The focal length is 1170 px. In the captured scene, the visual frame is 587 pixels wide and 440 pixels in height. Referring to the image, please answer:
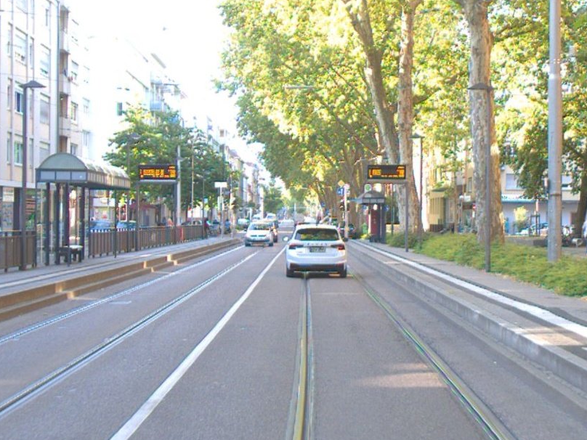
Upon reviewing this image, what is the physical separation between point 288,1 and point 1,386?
48541 millimetres

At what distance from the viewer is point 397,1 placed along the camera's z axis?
182ft

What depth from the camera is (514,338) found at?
13135mm

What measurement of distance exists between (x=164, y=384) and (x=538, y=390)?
11.1ft

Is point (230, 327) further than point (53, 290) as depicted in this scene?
No

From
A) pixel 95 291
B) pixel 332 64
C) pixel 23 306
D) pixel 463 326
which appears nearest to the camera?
pixel 463 326

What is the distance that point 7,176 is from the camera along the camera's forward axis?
209ft

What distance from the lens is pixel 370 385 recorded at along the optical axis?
1087 cm

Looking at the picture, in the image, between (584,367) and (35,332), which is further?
(35,332)

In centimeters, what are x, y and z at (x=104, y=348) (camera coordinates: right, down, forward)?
(-232, 151, 1454)

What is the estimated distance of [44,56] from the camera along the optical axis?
239 feet

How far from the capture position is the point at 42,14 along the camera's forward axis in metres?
72.4

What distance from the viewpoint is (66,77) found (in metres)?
77.7

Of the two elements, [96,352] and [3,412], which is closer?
[3,412]

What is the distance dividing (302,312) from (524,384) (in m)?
9.08

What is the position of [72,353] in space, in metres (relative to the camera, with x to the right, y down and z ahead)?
(-2.54, 1.47, 13.57)

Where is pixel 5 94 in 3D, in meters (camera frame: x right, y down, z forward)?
(-15.34, -6.38, 62.90)

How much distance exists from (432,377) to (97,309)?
1020 cm

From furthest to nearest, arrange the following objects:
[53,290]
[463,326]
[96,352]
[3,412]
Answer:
[53,290] → [463,326] → [96,352] → [3,412]

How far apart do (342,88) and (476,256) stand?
157 feet

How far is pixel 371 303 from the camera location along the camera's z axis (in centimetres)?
2196

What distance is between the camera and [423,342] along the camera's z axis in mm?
15122

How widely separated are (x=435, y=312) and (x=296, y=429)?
1093 centimetres
